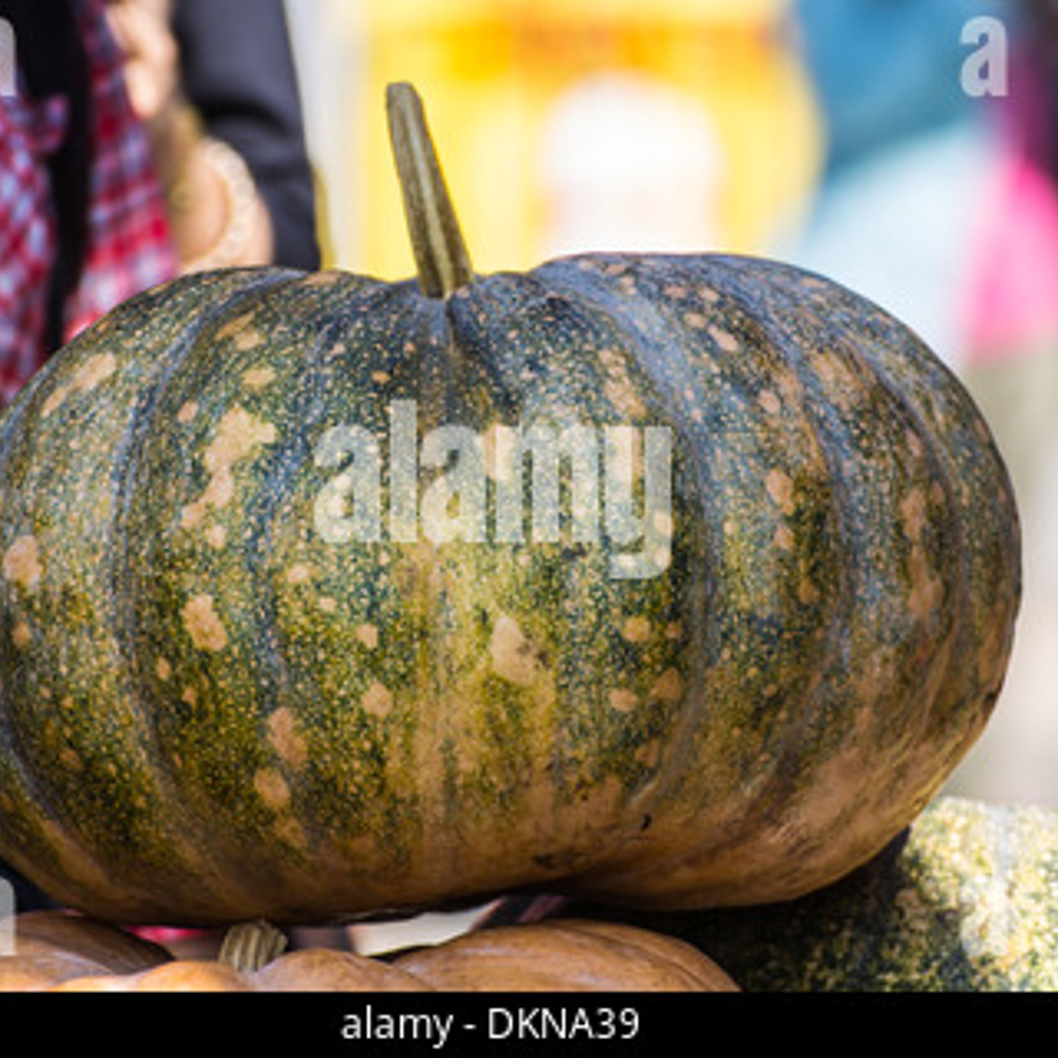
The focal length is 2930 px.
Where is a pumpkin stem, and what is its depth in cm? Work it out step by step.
Position in the image: (424, 196)
Opposite edges: (398, 84), (447, 295)
Size in the image = √((447 - 398)² + (295 - 84)²) = 217 px
True size ≈ 6.0 cm
Distance = focal length · true size / size in the image = 2930 · 6.0 / 217 = 81.0 cm
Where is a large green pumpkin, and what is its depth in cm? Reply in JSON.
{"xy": [434, 606], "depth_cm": 71.6}
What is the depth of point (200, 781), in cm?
72.9
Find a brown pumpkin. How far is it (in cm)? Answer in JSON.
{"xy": [269, 967], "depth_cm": 72.6}
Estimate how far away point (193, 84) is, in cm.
110.4
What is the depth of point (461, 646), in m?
0.714
